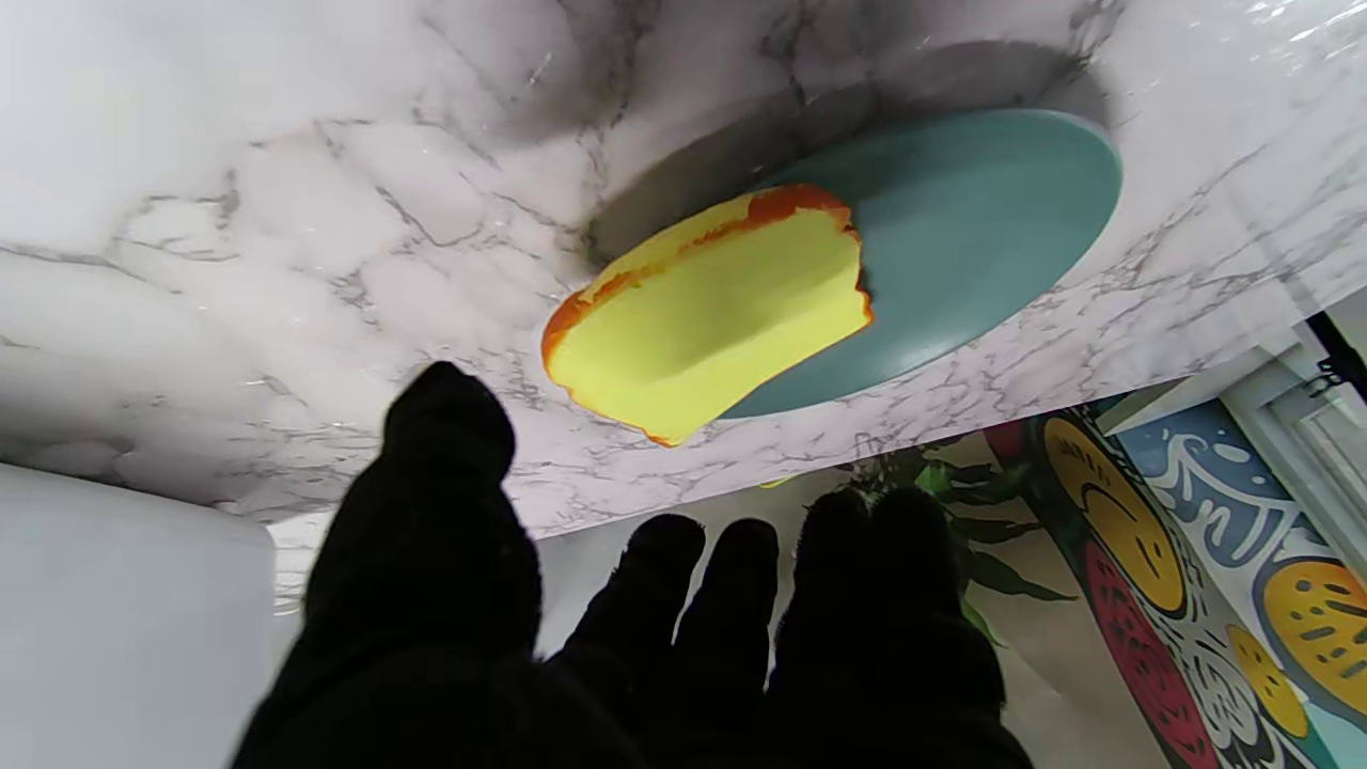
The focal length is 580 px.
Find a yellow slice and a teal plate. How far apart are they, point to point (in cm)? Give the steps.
Yellow slice: at (728, 297), depth ≈ 16.2 cm
Teal plate: at (979, 190), depth ≈ 17.5 cm
Difference in the image plane ≈ 8.4 cm
Depth difference = 17.5 - 16.2 = 1.3 cm
Distance = sqrt(difference in the image plane^2 + depth difference^2) = sqrt(8.4^2 + 1.3^2) = 8.5 cm
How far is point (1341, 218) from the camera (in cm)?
30.1
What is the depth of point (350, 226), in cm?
14.9
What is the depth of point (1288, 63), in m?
0.178
